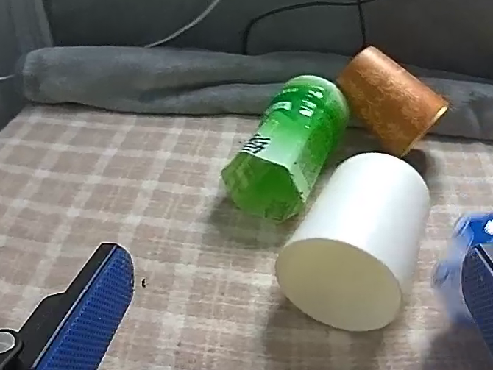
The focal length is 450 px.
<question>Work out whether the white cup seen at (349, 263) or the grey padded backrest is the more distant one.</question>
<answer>grey padded backrest</answer>
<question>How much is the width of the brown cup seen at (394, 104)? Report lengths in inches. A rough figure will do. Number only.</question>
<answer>2</answer>
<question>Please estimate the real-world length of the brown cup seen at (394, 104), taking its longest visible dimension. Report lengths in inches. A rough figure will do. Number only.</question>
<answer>3</answer>
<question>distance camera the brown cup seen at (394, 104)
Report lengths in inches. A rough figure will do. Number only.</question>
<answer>14</answer>
